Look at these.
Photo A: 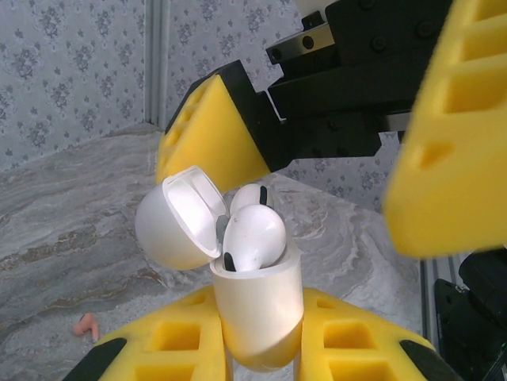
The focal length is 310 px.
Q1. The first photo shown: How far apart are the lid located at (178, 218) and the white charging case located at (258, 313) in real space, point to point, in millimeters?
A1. 26 mm

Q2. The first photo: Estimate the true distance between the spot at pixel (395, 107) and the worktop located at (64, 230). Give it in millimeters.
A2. 469 mm

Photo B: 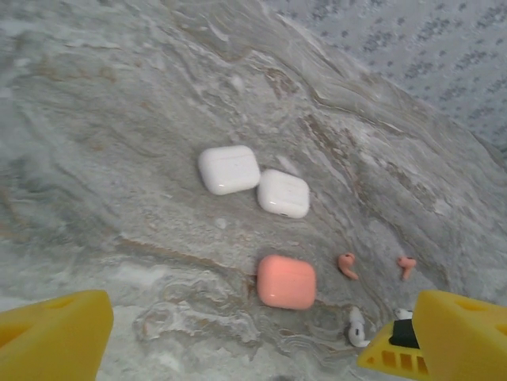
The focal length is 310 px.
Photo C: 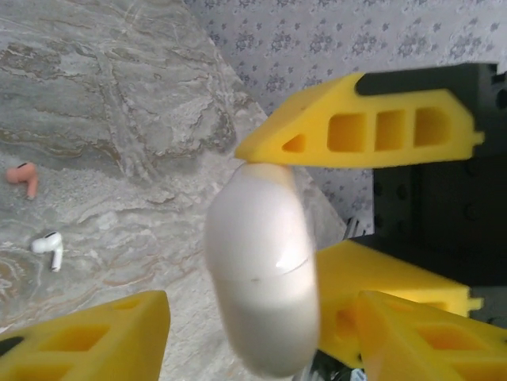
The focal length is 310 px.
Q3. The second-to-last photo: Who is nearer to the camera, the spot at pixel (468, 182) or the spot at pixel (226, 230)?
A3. the spot at pixel (226, 230)

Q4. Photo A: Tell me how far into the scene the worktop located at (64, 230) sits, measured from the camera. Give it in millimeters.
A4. 446 mm

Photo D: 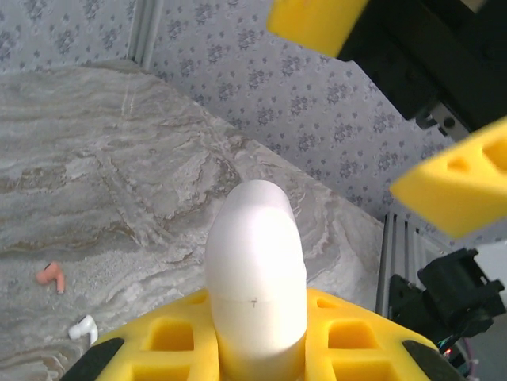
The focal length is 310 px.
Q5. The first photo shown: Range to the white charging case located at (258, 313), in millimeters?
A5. 65 mm

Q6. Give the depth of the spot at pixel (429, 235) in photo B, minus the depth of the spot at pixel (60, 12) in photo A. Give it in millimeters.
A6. -89 mm

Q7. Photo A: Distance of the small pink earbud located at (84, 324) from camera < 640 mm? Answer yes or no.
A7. yes

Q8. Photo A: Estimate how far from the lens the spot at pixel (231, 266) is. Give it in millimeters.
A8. 68 mm

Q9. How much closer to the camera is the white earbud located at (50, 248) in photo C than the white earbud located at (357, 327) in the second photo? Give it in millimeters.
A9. 58 mm

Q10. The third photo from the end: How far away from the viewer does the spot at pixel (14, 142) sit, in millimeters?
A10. 219 mm

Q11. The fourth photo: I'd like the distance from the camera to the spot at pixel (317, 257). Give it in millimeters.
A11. 502 mm

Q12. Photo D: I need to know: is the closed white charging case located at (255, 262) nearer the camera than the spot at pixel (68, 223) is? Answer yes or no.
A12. yes

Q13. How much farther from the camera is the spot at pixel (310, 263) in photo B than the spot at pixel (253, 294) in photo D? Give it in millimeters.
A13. 265 mm

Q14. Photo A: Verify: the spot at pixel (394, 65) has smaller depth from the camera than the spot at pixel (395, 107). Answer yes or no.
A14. yes

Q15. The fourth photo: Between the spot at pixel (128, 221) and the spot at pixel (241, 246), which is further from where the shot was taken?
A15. the spot at pixel (128, 221)

